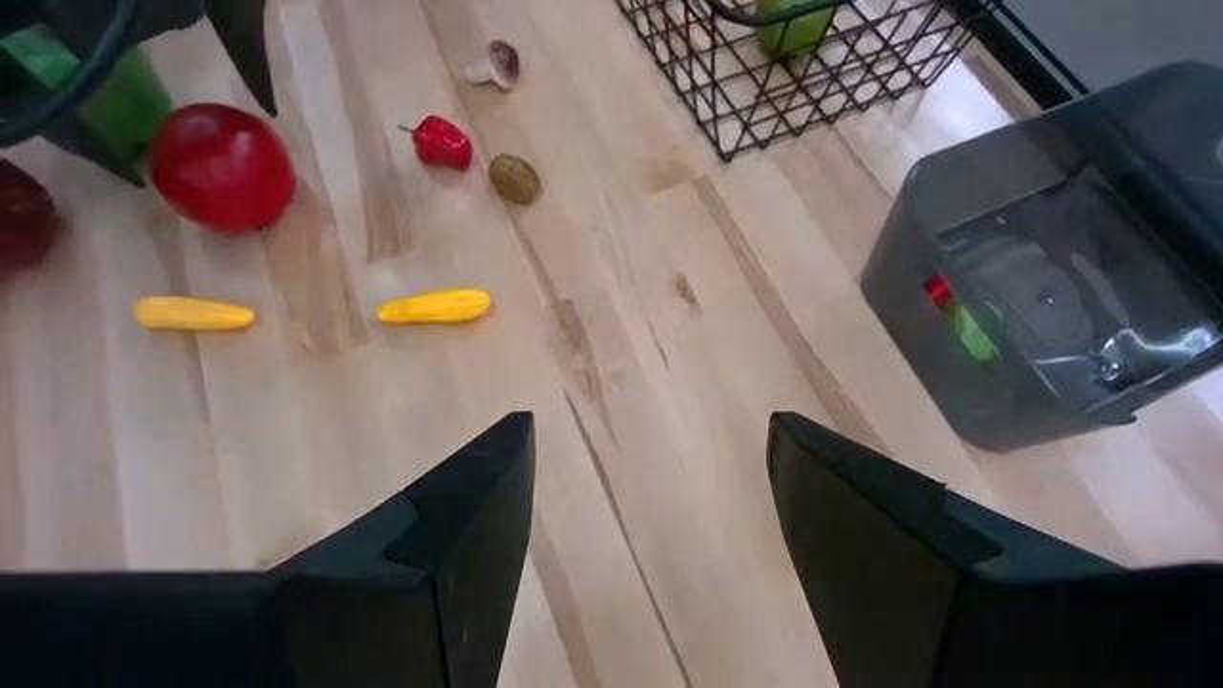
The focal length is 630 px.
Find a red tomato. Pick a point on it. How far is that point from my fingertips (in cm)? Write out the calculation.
Where the fingertips would meet: at (669, 446), depth ≈ 10.9 cm
Red tomato: at (218, 159), depth ≈ 32.5 cm
Ahead = object depth − fingertip depth = 32.5 − 10.9 = 21.6 cm
Right of the fingertips ≈ -21.5 cm
Down from the fingertips ≈ -11.3 cm
Total distance = √(ahead² + right² + down²) = √(21.6² + (-21.5)² + (-11.3)²) = 32.5 cm
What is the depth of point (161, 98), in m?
0.37
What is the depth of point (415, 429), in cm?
31.7
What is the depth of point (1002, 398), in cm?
27.2
